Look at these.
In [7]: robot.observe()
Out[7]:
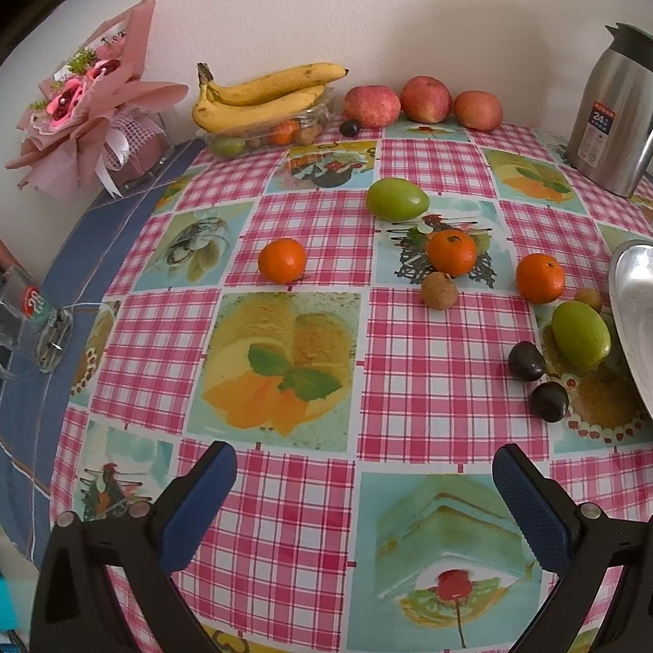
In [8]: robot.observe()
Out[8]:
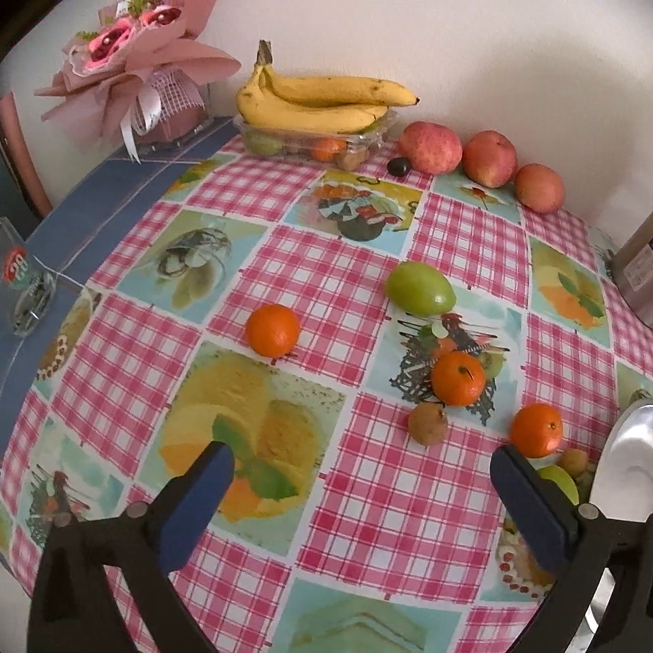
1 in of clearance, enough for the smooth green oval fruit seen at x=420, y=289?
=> No.
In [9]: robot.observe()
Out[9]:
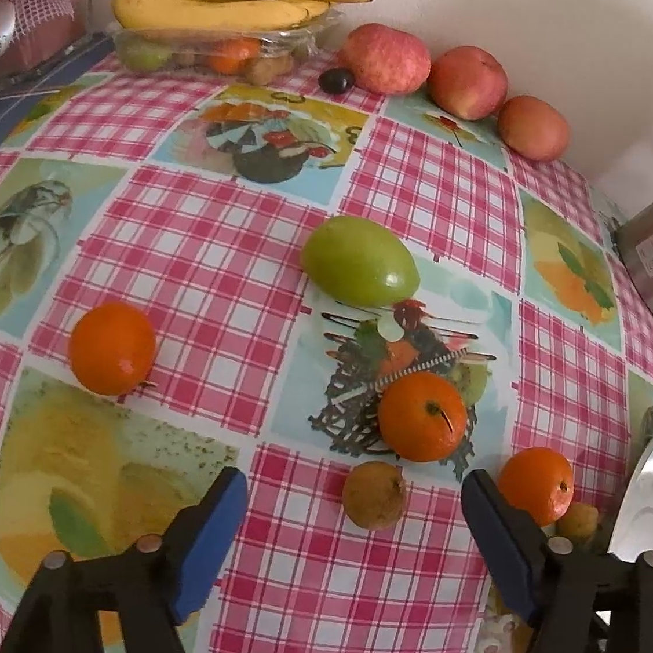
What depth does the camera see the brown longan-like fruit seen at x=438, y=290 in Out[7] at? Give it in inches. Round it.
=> About 8 in from the camera.
